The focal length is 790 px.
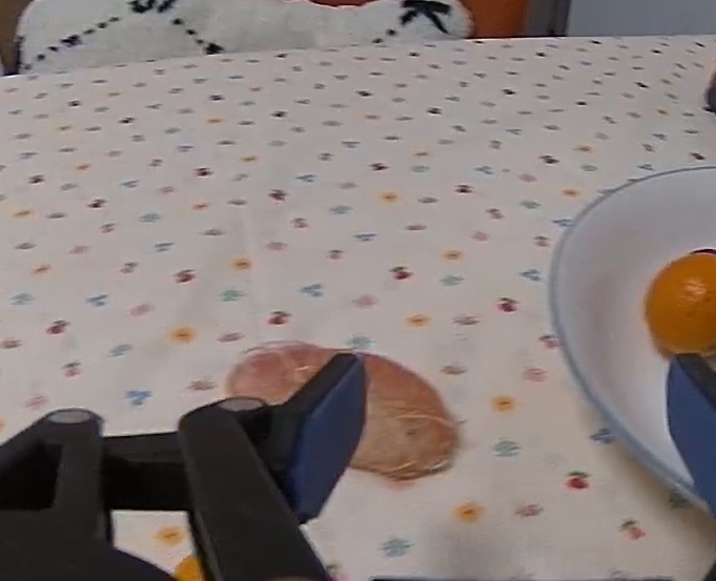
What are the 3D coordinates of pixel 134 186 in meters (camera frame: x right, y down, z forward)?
(-0.110, -0.047, 0.368)

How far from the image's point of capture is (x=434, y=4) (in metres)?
0.687

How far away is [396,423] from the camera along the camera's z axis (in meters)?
0.238

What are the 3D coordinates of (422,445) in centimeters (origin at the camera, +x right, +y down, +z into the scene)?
(1.8, 4.8, 23.6)

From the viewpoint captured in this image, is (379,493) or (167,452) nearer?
(167,452)

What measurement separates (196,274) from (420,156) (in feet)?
0.458

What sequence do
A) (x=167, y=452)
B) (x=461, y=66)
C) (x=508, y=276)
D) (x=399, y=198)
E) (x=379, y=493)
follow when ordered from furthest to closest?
(x=461, y=66), (x=399, y=198), (x=508, y=276), (x=379, y=493), (x=167, y=452)

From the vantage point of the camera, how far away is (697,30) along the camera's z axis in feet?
4.234

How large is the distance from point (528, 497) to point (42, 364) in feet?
0.578

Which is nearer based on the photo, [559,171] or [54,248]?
[54,248]

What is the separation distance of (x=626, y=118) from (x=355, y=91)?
160 mm

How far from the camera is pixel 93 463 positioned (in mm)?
91

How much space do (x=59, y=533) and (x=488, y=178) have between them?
1.066ft

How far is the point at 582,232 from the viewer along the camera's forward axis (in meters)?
0.274

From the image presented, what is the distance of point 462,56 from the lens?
1.640ft

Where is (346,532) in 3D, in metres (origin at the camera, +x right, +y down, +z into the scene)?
(-0.005, 0.070, 0.222)

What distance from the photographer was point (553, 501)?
8.93 inches

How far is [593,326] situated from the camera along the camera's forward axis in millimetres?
251

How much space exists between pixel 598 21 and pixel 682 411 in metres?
1.725

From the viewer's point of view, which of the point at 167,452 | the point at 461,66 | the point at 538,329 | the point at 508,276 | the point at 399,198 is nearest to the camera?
the point at 167,452

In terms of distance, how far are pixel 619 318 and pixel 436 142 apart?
171 millimetres

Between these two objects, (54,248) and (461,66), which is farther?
(461,66)

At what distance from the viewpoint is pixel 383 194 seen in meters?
0.361
